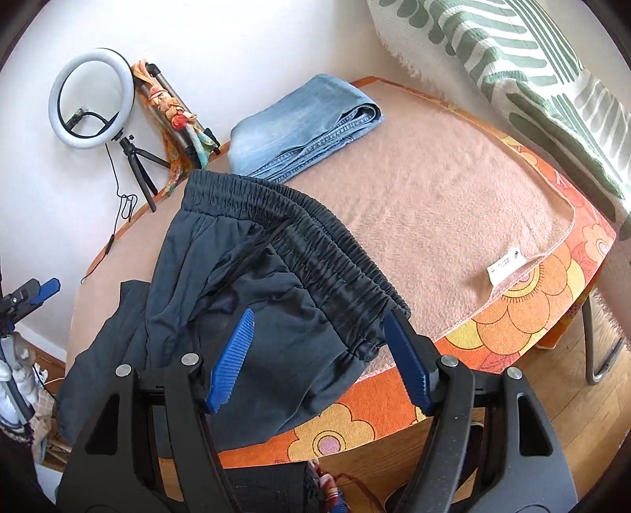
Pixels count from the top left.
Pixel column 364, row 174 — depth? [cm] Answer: 29.2 cm or so.
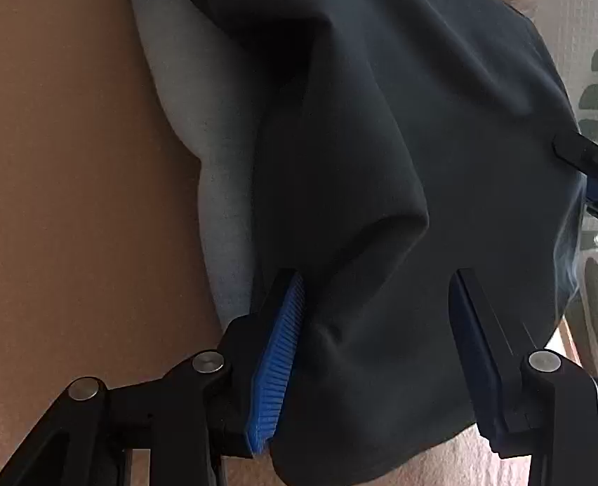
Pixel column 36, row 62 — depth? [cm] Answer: 13.7 cm or so.
